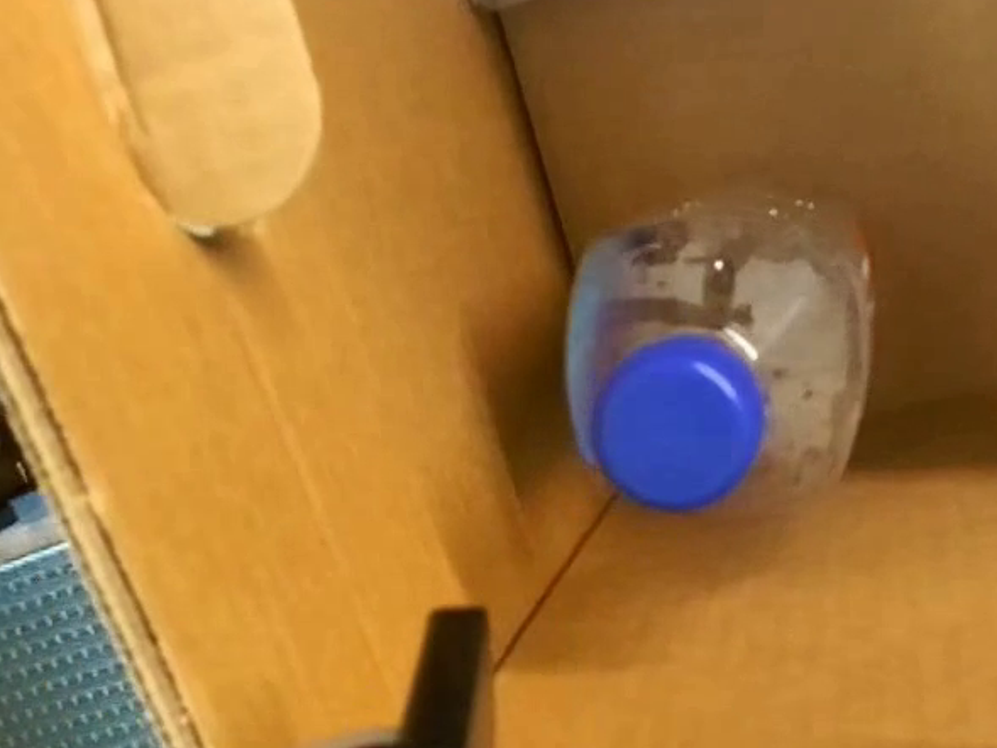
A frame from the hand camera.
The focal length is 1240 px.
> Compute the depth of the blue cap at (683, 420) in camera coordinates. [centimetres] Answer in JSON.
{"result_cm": 21.8}
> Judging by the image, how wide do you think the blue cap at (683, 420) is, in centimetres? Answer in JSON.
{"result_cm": 3.1}
